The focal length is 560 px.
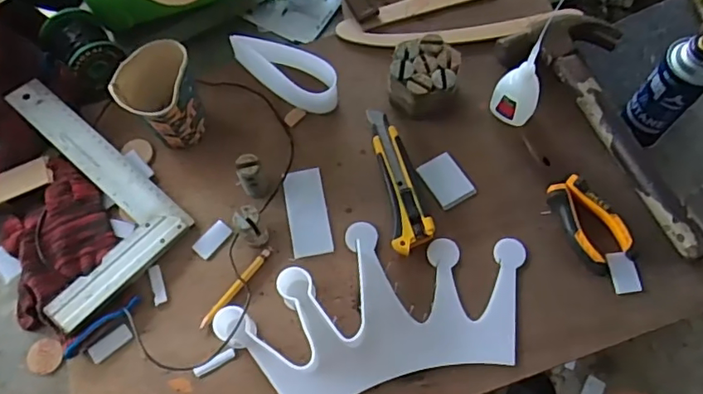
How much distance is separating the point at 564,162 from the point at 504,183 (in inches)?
2.92

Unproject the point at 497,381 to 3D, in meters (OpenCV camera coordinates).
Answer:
(0.129, 0.163, 0.492)

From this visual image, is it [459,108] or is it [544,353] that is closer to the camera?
[544,353]

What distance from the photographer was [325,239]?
54.5cm

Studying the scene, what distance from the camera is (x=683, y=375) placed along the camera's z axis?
3.904 ft

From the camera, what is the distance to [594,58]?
2.743 ft

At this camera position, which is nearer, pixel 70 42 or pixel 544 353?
pixel 544 353

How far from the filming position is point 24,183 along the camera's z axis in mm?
574

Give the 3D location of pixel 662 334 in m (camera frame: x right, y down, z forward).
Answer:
(0.684, 0.304, 1.223)

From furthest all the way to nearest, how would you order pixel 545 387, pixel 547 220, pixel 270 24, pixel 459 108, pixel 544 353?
pixel 545 387, pixel 270 24, pixel 459 108, pixel 547 220, pixel 544 353

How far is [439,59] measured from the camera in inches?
22.30

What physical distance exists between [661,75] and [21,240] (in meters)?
0.728

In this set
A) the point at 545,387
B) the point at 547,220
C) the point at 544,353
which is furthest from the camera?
the point at 545,387

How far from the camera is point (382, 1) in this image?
65.7 centimetres

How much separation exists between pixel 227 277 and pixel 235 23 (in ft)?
1.050

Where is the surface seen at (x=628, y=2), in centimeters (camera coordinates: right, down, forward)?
(68.6, -48.3, 137.6)

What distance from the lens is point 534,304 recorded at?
20.22 inches

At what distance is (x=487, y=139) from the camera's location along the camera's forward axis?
58.9 cm

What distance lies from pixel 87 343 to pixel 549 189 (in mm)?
458

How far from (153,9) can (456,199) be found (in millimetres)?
429

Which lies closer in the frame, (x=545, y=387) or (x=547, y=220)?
(x=547, y=220)

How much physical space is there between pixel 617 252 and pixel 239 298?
1.171 ft

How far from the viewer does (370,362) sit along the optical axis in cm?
49.6
